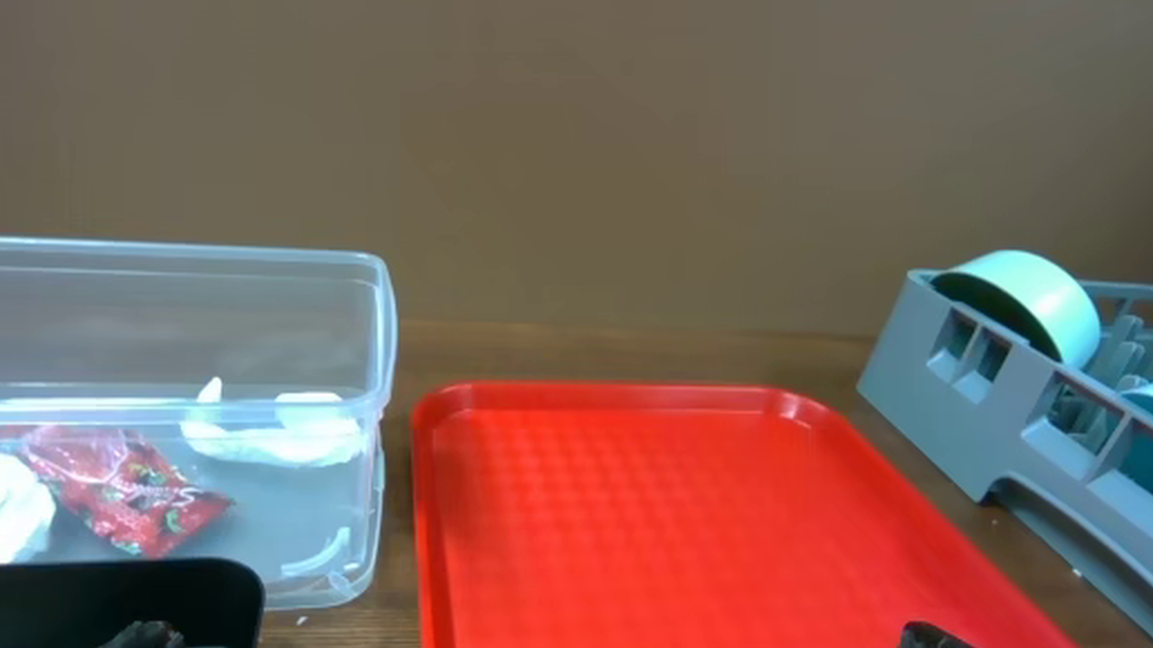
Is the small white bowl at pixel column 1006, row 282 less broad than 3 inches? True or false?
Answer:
true
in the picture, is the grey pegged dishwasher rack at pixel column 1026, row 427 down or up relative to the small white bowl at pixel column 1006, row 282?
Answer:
down
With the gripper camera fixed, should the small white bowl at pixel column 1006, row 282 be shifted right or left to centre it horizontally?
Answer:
left
